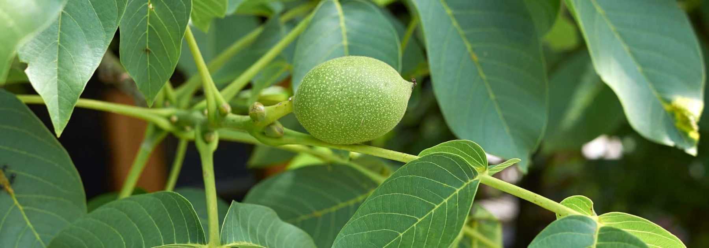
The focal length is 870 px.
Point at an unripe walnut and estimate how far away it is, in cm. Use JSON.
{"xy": [351, 100], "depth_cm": 31.2}
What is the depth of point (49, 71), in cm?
30.4
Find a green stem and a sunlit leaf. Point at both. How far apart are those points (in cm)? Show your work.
Green stem: pixel (117, 109), depth ≈ 39.4 cm
Sunlit leaf: pixel (462, 152), depth ≈ 31.8 cm
Gap across the image ≈ 14.8 cm
Depth gap = 39.4 - 31.8 = 7.6 cm
Distance = sqrt(gap across the image^2 + depth gap^2) = sqrt(14.8^2 + 7.6^2) = 16.6 cm
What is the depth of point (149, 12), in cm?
33.3
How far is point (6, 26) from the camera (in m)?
0.254
